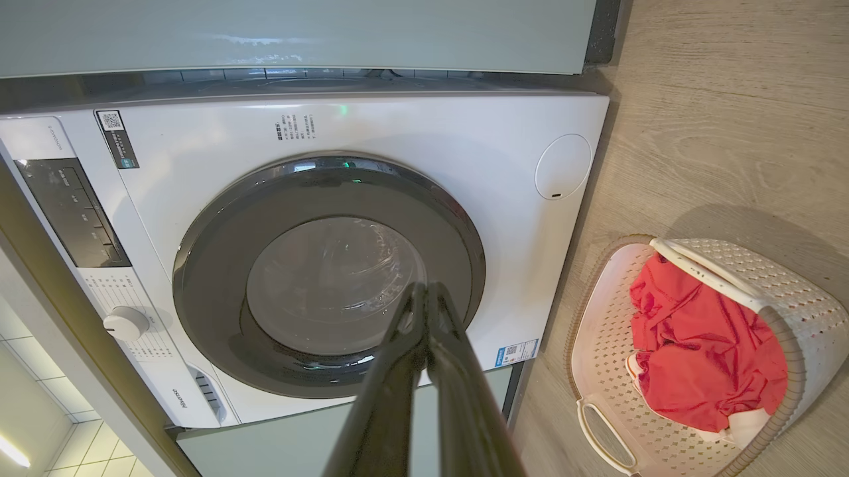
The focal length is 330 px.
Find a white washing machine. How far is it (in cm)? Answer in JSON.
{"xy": [249, 204], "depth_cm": 41.3}
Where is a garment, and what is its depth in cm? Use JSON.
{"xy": [712, 362], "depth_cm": 36.2}
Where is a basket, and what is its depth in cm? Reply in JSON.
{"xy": [679, 444], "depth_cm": 40.4}
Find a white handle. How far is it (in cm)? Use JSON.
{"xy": [700, 267], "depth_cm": 28.4}
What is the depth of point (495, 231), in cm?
57.5
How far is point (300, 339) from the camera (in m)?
0.60
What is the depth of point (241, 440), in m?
0.68
